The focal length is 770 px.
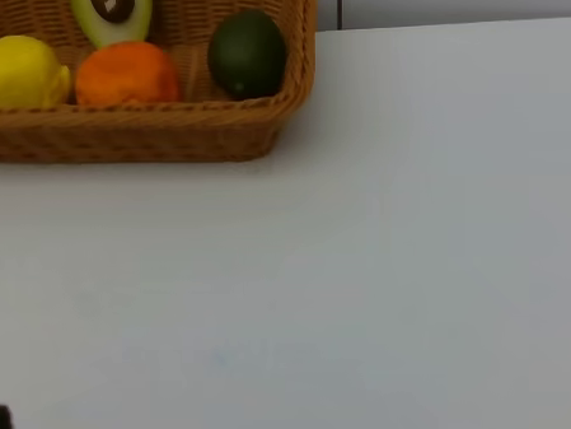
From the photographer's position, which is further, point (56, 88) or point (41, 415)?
point (56, 88)

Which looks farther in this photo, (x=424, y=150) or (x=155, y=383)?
(x=424, y=150)

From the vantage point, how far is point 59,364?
43.8cm

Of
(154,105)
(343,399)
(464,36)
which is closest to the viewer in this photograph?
(343,399)

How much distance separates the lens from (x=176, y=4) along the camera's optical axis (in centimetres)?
63.5

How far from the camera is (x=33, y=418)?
41.6cm

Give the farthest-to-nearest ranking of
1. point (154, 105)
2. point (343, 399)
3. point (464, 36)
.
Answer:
point (464, 36), point (154, 105), point (343, 399)

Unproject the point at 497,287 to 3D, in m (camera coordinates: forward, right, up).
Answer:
(0.463, 0.127, -0.043)

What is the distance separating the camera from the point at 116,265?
490 mm

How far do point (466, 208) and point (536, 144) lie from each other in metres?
0.085

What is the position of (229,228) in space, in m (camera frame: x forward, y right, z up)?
(0.506, -0.037, -0.009)

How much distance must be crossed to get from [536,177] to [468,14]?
21.8 cm

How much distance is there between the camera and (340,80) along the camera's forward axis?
616 millimetres

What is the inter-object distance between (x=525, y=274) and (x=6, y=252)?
0.326 meters

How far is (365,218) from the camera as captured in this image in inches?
19.97

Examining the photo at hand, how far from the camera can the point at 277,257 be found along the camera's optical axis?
0.487 m

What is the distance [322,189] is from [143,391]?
18.6 centimetres

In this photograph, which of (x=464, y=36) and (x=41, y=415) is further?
(x=464, y=36)

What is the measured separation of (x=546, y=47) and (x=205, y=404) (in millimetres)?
410

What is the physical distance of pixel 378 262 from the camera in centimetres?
48.0

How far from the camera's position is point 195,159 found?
55.0cm

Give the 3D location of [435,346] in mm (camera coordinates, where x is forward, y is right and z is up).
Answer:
(435, 84, -75)

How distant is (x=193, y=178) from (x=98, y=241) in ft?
0.264
